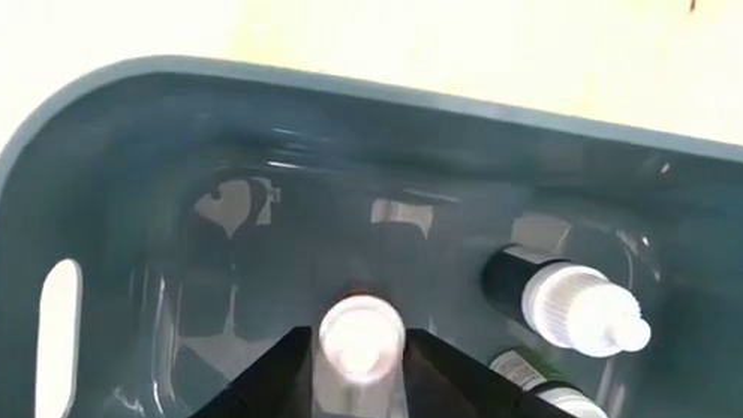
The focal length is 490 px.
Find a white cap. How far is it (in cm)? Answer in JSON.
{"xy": [580, 309], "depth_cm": 9.2}
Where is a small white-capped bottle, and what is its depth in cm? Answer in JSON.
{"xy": [517, 364], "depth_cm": 12.7}
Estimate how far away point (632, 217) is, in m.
0.126
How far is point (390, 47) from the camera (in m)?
0.122
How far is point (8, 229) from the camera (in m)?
0.072
